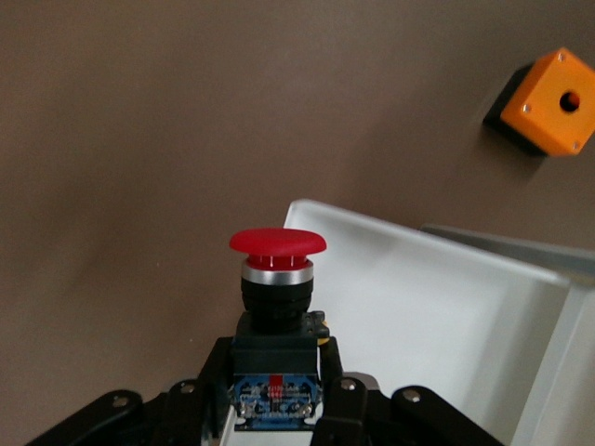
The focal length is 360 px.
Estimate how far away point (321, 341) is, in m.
0.15
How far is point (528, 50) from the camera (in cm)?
40.1
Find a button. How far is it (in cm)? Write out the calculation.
Location: (277, 243)
Opposite edges: (234, 249), (324, 249)
Size in pixels = 324 - 234 = 90 px
Real size ≈ 3.5 cm
Depth = focal length · real size / size in pixels = 360 · 3.5 / 90 = 14.0 cm
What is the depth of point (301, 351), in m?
0.13
